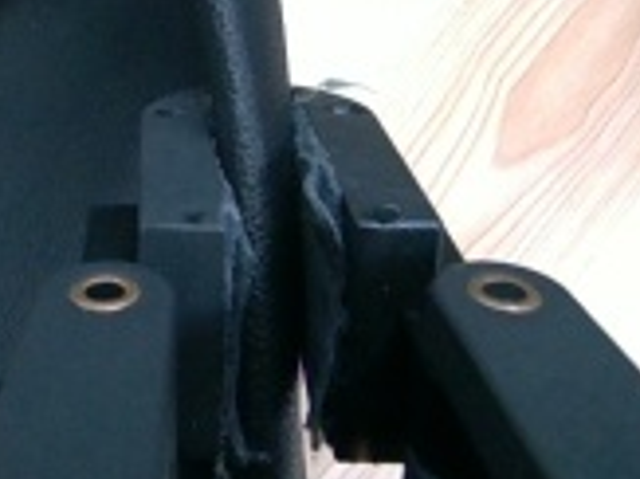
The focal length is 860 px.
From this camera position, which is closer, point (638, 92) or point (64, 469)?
point (64, 469)

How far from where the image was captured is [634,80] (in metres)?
0.279

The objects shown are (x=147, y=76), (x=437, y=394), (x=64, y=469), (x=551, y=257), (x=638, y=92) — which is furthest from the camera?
(x=638, y=92)

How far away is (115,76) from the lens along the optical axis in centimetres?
14.0

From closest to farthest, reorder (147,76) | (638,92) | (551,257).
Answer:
(147,76) < (551,257) < (638,92)

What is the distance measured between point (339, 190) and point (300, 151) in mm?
13

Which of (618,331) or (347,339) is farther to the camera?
(618,331)

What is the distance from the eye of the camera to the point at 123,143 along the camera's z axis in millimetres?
135

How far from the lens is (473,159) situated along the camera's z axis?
24.6 cm

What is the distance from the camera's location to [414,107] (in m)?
0.243

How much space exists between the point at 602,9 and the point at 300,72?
4.35 inches

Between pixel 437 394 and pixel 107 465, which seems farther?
pixel 437 394

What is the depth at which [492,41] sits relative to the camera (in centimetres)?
26.1

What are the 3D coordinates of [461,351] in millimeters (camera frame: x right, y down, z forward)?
(10, 8, 70)

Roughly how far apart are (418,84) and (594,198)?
0.060 m

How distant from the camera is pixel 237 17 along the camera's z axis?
8.9 cm

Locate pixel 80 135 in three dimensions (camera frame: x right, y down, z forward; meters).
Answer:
(-0.039, -0.017, 0.133)

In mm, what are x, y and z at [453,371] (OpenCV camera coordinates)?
(10, 10, 71)

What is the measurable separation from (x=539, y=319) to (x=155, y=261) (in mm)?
33

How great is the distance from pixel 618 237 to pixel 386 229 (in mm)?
196

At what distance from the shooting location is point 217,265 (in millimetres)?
79

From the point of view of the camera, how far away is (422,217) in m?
0.080

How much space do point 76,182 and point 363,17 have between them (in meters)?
0.137
